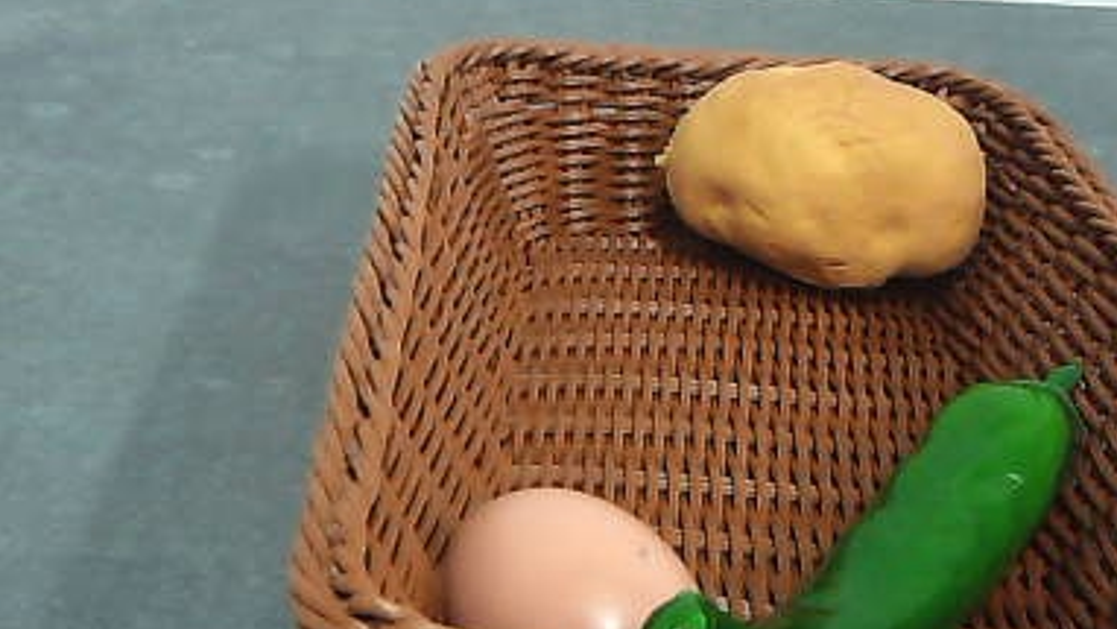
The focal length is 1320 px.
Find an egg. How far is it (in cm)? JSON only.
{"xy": [559, 574], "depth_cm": 24.0}
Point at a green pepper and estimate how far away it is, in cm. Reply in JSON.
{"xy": [963, 507], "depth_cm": 27.6}
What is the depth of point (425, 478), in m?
0.269
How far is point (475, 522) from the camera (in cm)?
25.5
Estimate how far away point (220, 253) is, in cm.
42.8
